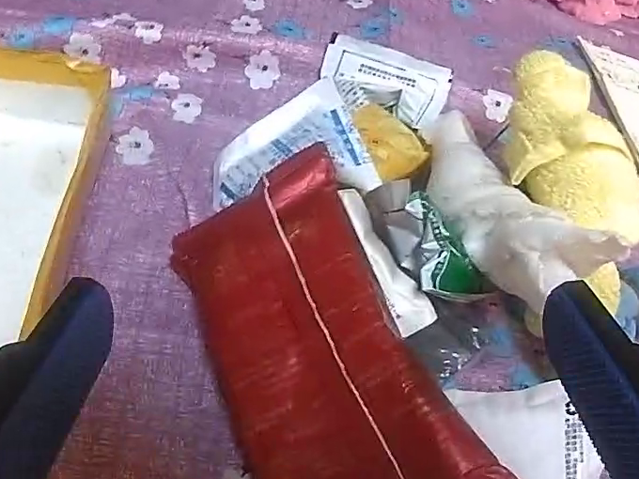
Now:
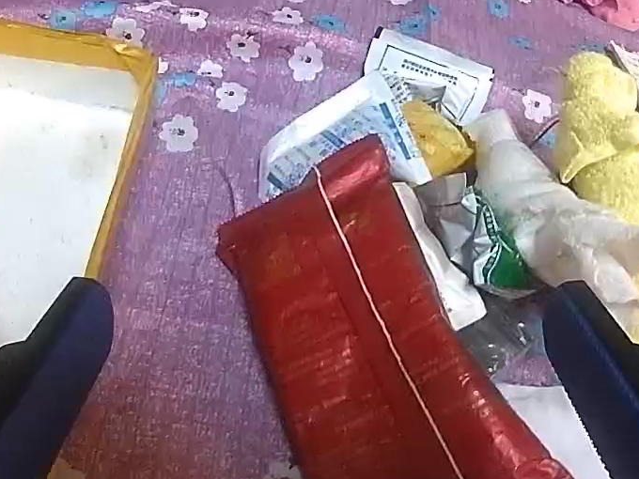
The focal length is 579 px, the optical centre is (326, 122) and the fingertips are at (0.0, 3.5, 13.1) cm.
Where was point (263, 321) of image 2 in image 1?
[214, 331]
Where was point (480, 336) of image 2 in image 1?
[431, 342]
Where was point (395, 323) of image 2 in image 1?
[340, 331]
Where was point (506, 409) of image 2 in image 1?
[454, 416]
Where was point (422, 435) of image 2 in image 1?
[368, 442]
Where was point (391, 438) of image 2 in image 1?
[338, 445]
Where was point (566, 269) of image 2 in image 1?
[514, 272]
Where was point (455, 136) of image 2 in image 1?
[410, 140]
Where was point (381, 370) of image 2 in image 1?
[326, 377]
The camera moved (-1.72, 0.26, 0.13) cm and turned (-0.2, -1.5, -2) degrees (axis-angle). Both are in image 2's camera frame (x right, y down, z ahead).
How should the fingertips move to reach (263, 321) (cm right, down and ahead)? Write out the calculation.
Match in image 1: (214, 331)
Lens distortion: too large to triangulate
Depth ~ 21.4 cm
Right of the camera ~ -2.4 cm
Down from the camera ~ 7.7 cm
From the fingertips = (right, down, depth) - fingertips = (-2.4, 7.7, 21.4) - (0.0, 3.5, 13.1) = (-2.4, 4.2, 8.3) cm
Between the fingers? no
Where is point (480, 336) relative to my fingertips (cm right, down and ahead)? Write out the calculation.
Match in image 1: (431, 342)
Lens distortion: too large to triangulate
Depth ~ 22.0 cm
Right of the camera ~ 6.3 cm
Down from the camera ~ 8.8 cm
From the fingertips = (right, down, depth) - fingertips = (6.3, 8.8, 22.0) - (0.0, 3.5, 13.1) = (6.3, 5.3, 8.9) cm
Between the fingers? no
